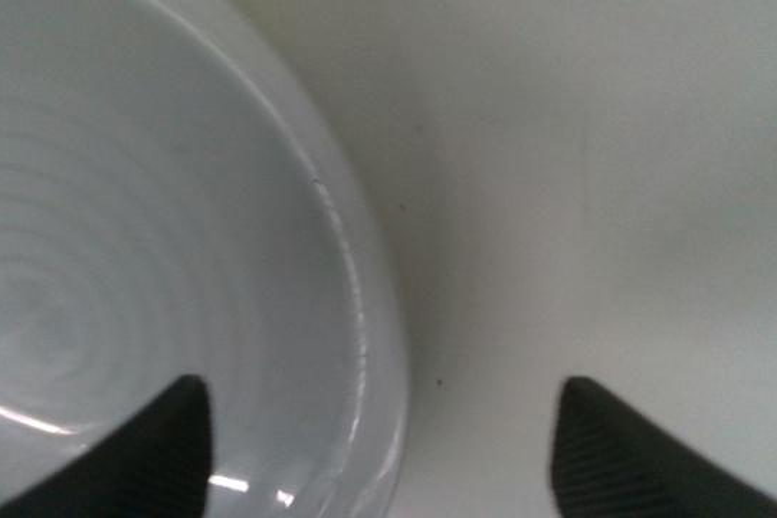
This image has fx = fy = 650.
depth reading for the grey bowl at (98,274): 15.7 centimetres
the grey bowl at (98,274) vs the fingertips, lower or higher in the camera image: higher
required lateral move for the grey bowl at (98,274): left
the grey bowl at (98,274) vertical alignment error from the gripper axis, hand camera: up: 1.3 centimetres
